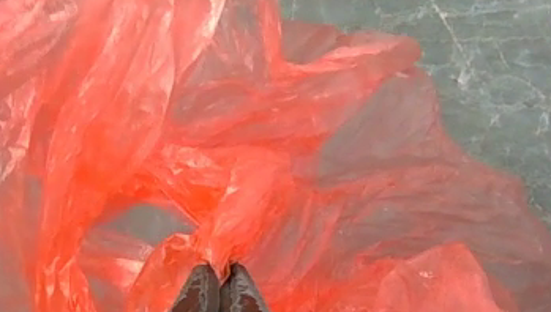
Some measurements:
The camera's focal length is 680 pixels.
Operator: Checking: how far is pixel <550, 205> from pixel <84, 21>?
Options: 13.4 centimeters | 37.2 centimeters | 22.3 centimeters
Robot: 22.3 centimeters
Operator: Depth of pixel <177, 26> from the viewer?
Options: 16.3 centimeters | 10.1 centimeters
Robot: 16.3 centimeters
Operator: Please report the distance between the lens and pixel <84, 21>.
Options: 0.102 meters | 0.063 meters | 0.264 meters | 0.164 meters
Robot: 0.164 meters
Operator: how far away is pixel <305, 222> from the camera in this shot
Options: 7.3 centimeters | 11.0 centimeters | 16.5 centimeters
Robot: 16.5 centimeters
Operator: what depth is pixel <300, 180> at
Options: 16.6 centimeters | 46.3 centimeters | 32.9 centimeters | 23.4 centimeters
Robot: 16.6 centimeters
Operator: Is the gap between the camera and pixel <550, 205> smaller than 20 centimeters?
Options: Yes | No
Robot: No
